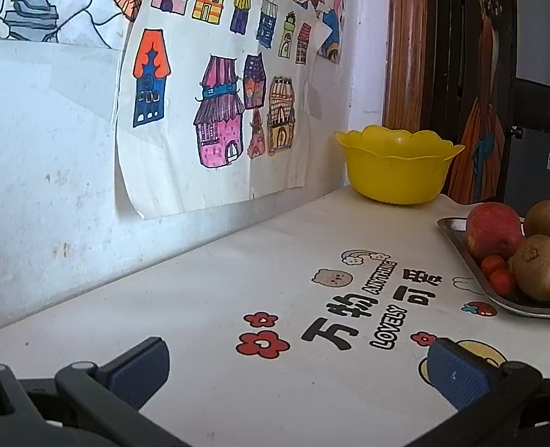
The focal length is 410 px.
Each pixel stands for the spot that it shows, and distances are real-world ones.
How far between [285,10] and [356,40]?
33.9 cm

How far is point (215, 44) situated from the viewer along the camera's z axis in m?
0.36

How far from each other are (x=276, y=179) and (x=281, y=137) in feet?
0.19

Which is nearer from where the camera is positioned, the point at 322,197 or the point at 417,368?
the point at 417,368

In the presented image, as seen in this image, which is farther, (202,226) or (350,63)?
(350,63)

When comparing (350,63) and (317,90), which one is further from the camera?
(350,63)

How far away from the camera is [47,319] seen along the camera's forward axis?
22.3 cm

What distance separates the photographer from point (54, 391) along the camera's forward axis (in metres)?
0.08

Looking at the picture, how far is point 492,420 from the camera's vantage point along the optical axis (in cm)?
6.2

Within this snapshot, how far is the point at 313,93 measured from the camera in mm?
610

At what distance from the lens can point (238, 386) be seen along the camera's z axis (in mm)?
195

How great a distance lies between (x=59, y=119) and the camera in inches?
9.25

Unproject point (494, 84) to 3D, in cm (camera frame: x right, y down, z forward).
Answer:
(75.9, -49.8, 120.5)

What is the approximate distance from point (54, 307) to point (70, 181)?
0.283ft

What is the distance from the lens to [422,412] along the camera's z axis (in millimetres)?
176

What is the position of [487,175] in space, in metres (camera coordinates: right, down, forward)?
(0.761, -0.183, 1.309)

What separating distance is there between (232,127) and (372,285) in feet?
0.71

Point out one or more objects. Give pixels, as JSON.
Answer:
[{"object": "tray", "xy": [451, 226]}]
